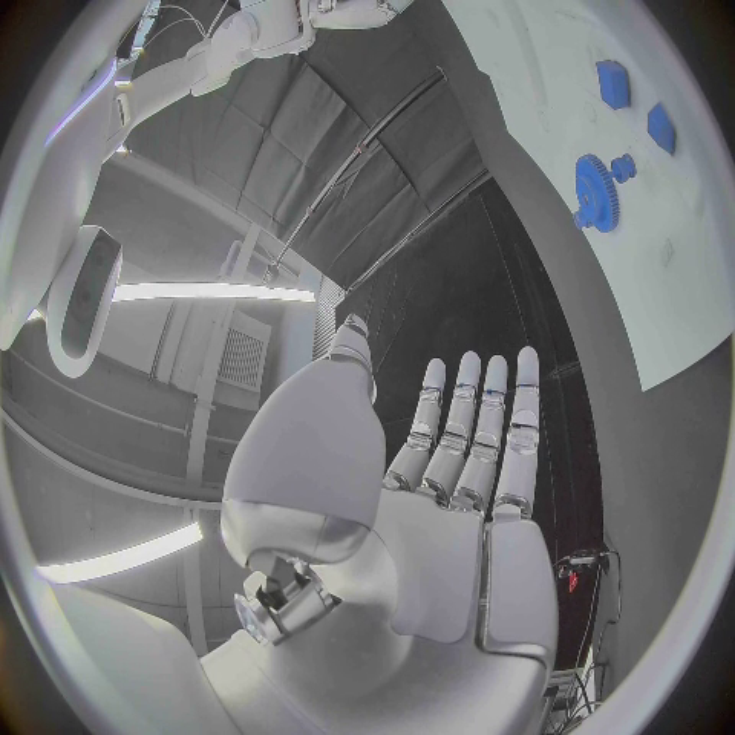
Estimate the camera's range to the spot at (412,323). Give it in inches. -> 37.7 inches
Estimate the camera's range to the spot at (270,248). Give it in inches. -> 86.8 inches
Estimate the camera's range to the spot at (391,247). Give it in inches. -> 48.2 inches
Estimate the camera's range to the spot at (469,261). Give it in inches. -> 32.0 inches
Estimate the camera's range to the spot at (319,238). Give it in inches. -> 46.7 inches
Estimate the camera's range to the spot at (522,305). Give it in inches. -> 26.0 inches
